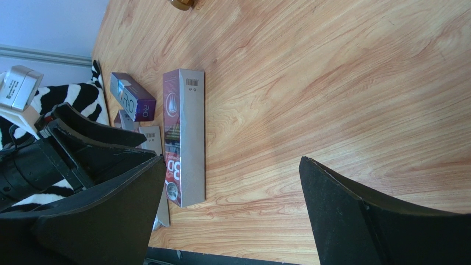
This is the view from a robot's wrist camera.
Measure the sideways offset of the purple carton @ (136, 99) from the jaws.
=> Left: 18.5 cm
How far does the hand need to go straight ahead to be even with the purple carton @ (136, 99)?
=> 25.5 cm
